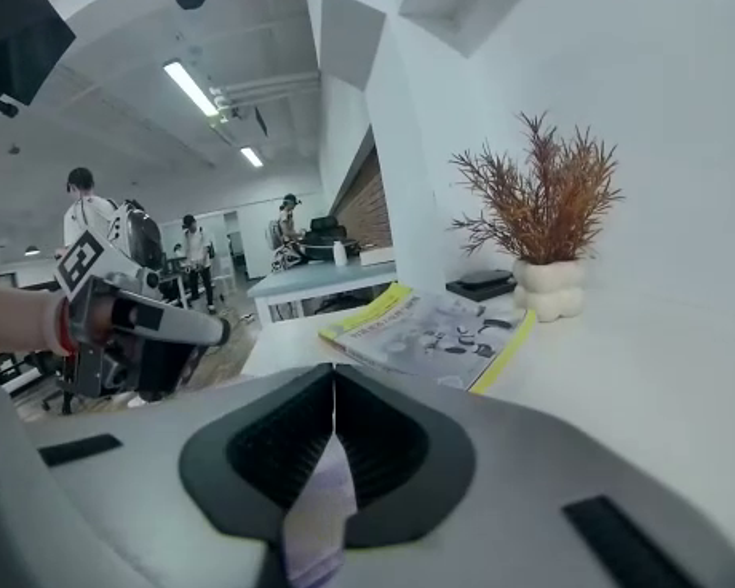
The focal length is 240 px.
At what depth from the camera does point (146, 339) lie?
0.544 ft

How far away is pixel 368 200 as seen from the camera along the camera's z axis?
1.935 metres

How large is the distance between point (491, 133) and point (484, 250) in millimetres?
288

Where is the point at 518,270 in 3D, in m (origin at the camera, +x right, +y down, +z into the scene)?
(0.226, -0.028, 0.340)

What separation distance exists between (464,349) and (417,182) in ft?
1.484

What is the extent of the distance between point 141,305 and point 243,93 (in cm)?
323.3

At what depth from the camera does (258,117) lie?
2700mm

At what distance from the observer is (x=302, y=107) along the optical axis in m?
2.873

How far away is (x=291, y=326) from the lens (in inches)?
17.69

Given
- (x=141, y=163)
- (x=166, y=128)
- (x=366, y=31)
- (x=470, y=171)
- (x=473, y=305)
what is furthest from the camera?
(x=141, y=163)

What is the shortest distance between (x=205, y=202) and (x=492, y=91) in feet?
15.838

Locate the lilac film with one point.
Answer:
(320, 515)

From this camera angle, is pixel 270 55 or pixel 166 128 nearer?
pixel 270 55

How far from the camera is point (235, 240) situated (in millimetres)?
4012

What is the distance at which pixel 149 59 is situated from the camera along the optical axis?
114.4 centimetres

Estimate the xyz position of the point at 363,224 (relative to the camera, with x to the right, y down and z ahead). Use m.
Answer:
(-0.031, -0.683, 2.319)

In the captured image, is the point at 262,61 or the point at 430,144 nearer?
the point at 430,144

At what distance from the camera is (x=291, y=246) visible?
4.961 ft
